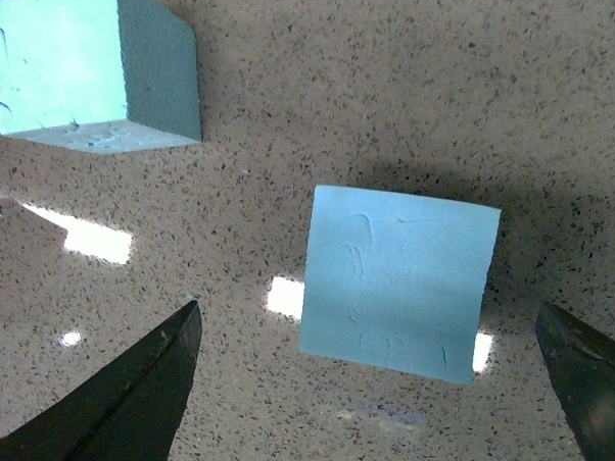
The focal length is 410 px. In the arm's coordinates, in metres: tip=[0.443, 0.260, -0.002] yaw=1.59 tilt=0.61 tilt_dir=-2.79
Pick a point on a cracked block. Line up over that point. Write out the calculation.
Cracked block: pixel (398, 262)
Going straight down, the gripper lands at: (370, 299)
Offset right in the picture ≈ 0.009 m
Offset up in the picture ≈ 0.011 m
Picture right, in the arm's axes = (cos(yaw), sin(yaw)) = (cos(1.59), sin(1.59)) = (-0.019, 1.000)
Picture up, in the arm's axes = (-sin(yaw), cos(yaw)) = (-1.000, -0.019)
Move = offset right · picture right + offset up · picture up = 0.009 · (-0.019, 1.000) + 0.011 · (-1.000, -0.019) = (-0.011, 0.009) m
Target = tip + move = (0.443, 0.260) + (-0.011, 0.009) = (0.432, 0.269) m
Distance to move = √((-0.011)² + 0.009²) = 0.014 m
Lined up before the move (within 0.02 m)? 0.014 < 0.02, so yes
